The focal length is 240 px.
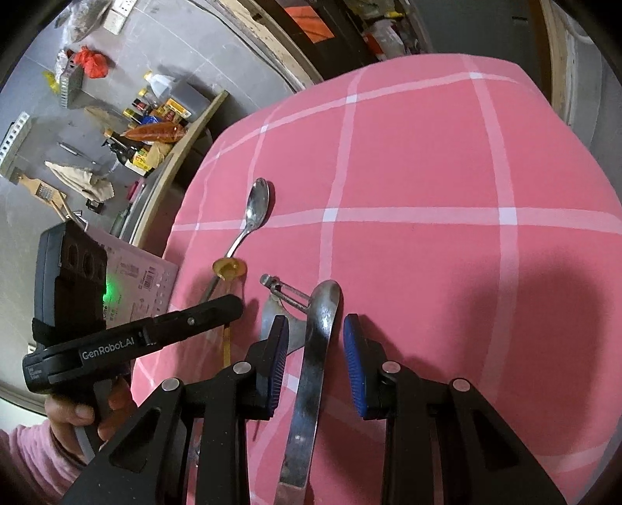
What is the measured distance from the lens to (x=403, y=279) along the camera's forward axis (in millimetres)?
107

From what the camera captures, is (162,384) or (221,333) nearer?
(162,384)

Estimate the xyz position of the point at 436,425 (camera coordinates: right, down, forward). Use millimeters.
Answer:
(44, 58, 61)

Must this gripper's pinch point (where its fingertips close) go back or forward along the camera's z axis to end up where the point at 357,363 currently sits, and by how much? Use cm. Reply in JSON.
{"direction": "back", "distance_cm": 4.6}

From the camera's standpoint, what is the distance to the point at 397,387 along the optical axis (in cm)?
6.7

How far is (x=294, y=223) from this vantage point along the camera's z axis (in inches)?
6.50

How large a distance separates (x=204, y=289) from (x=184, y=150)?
48.2cm

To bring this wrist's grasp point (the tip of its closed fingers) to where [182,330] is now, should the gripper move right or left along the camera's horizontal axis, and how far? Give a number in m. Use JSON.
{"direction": "left", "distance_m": 0.075}

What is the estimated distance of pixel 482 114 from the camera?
92 mm

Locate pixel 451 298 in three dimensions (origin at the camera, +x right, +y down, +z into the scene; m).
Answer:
(0.060, 0.016, 0.090)

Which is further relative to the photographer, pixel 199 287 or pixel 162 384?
pixel 199 287

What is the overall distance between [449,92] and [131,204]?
3.532 feet

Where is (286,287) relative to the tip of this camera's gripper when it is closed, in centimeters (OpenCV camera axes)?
(-1.8, -2.0, 2.4)

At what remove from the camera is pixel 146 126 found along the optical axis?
509 mm

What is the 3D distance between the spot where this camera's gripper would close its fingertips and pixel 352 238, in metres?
0.054

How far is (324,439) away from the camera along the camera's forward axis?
96 millimetres

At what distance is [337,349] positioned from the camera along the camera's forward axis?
0.382 feet

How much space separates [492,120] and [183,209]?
38.3cm

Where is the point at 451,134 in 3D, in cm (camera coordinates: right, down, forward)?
(7.9, -7.3, 10.5)

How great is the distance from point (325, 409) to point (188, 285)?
0.200m

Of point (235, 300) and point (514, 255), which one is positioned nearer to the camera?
point (514, 255)

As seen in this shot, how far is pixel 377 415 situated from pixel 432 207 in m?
0.097

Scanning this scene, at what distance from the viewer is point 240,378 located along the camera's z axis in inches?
2.83

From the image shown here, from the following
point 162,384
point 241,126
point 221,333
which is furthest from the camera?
point 241,126

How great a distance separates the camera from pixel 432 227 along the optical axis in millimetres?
105

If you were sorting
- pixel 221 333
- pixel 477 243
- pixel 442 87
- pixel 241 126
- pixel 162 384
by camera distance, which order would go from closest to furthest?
1. pixel 162 384
2. pixel 477 243
3. pixel 442 87
4. pixel 221 333
5. pixel 241 126
